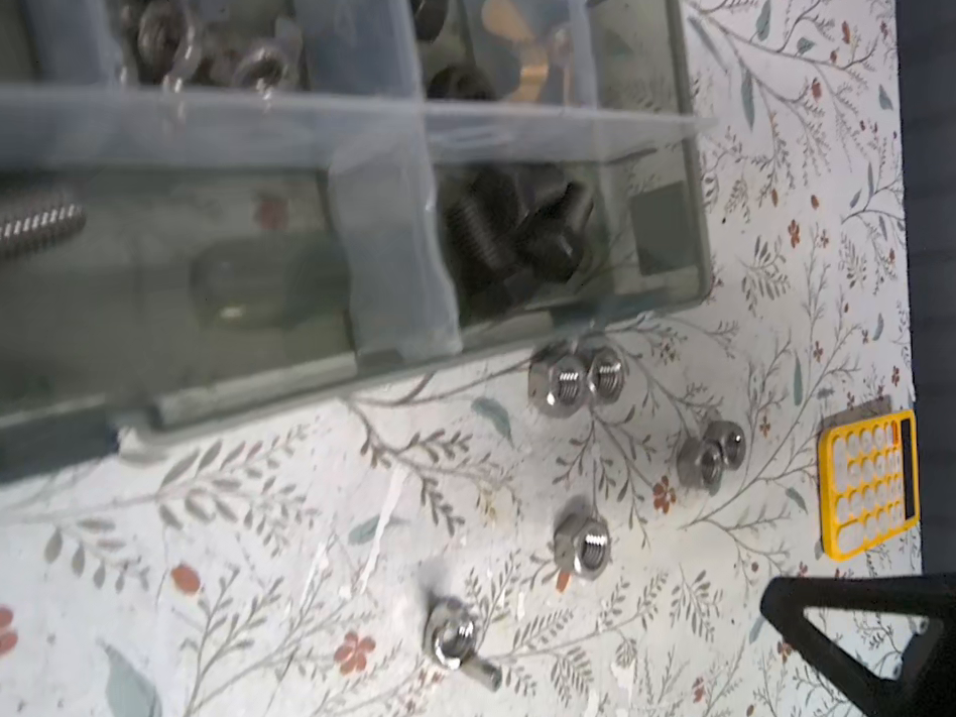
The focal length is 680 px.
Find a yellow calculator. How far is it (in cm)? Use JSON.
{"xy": [867, 452], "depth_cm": 49.2}
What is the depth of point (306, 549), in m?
0.219
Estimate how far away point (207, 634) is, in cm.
19.8
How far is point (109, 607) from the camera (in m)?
0.181
